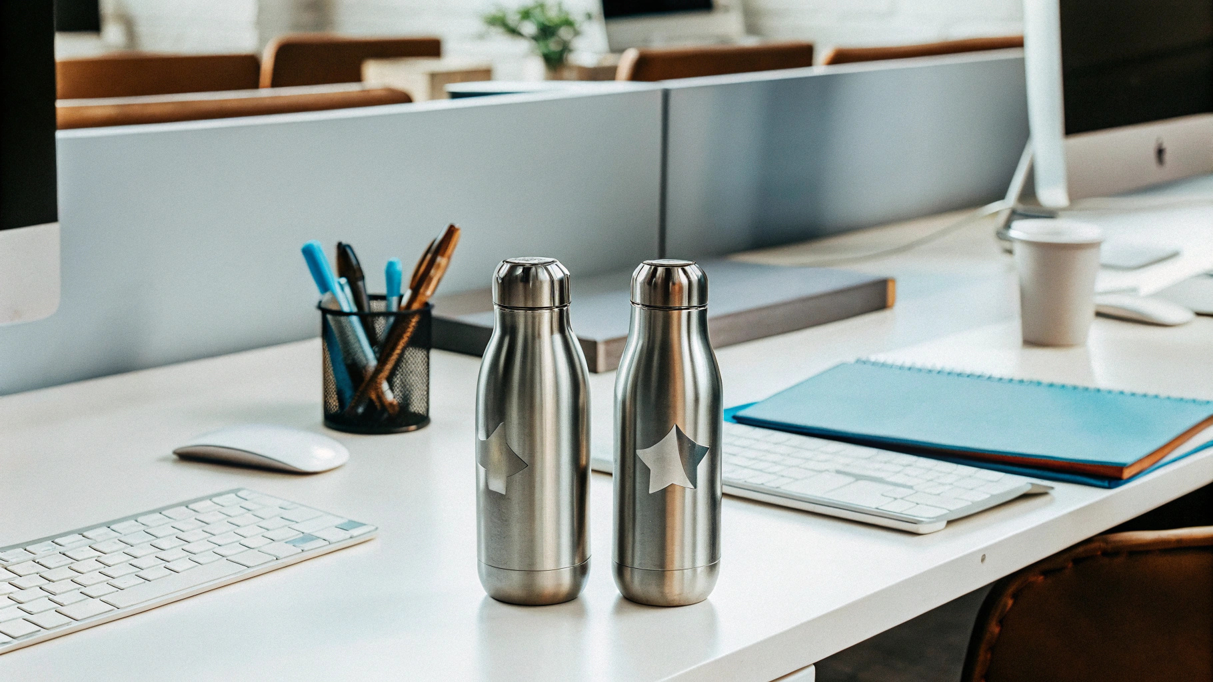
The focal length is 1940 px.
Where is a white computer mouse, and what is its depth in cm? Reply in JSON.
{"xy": [267, 448], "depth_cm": 128.5}
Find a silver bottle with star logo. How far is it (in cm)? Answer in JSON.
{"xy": [667, 440], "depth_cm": 102.3}
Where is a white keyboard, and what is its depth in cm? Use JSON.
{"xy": [859, 480], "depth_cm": 124.2}
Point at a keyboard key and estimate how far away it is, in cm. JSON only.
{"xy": [174, 584], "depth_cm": 107.4}
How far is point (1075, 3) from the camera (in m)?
1.859
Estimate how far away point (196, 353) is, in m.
1.612
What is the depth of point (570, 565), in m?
1.049
